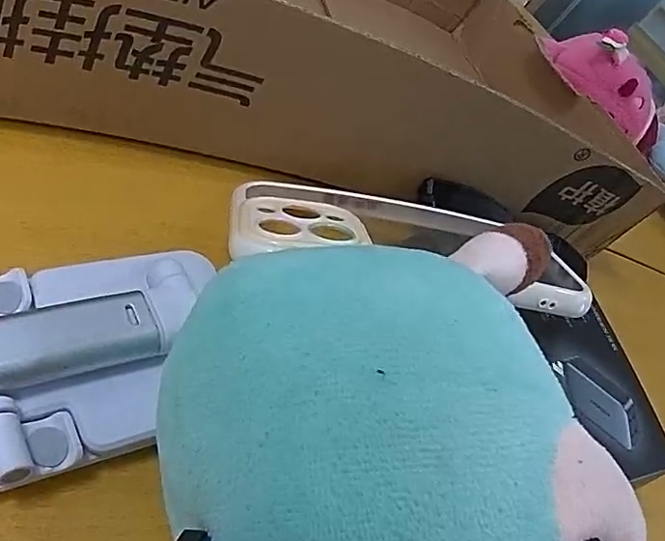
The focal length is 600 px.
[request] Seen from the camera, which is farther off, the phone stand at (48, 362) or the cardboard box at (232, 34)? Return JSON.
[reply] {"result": "cardboard box"}
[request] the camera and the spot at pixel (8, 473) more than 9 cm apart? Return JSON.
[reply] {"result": true}
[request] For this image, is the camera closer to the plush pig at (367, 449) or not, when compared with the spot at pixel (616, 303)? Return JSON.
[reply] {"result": true}
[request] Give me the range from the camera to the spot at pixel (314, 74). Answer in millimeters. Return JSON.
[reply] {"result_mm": 233}
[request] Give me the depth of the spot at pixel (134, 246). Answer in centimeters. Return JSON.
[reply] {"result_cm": 21.2}
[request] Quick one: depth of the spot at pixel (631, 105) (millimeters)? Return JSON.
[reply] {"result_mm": 559}
